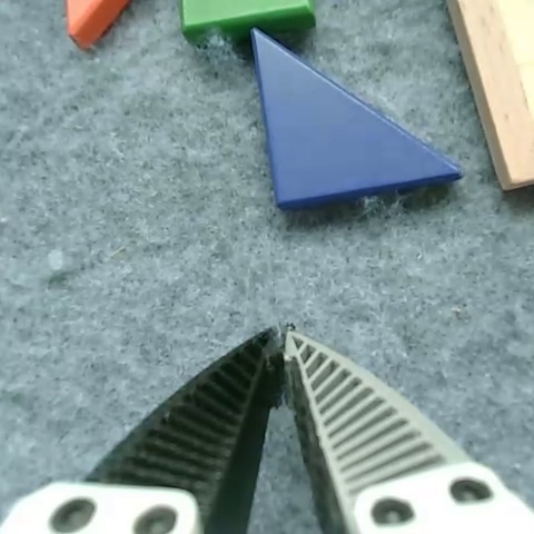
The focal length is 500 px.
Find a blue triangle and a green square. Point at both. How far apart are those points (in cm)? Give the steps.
Blue triangle: at (335, 150), depth ~ 12.6 cm
Green square: at (234, 17), depth ~ 13.0 cm
Difference across the image ~ 4.4 cm
Depth difference = 13.0 - 12.6 = 0.4 cm
Total distance = sqrt(difference across the image**2 + depth difference**2) = sqrt(4.4**2 + 0.4**2) = 4.4 cm
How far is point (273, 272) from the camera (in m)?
0.136
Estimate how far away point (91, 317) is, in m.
0.140
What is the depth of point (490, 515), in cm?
7.0
